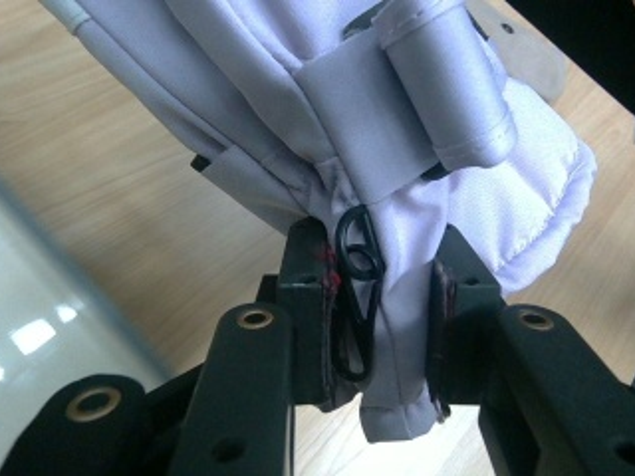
Question: Let me know the depth of point [139, 175].
Answer: Somewhere near 27.9 cm.

Question: Depth estimate for point [102, 209], please.
Answer: Point [102, 209] sits about 26.3 cm away.

Question: Can you estimate how far point [139, 175] is from point [437, 350]?
Answer: I'd say 24.7 cm.

Question: Can you tell how far point [348, 167] is from the camera?
Answer: It's about 8.4 cm away.

Question: Do you think point [302, 238] or point [44, 235] is closer to the camera?
Answer: Point [302, 238] is closer.

Question: how far between point [302, 238] and point [370, 197]
Answer: Somewhere around 1.7 cm.

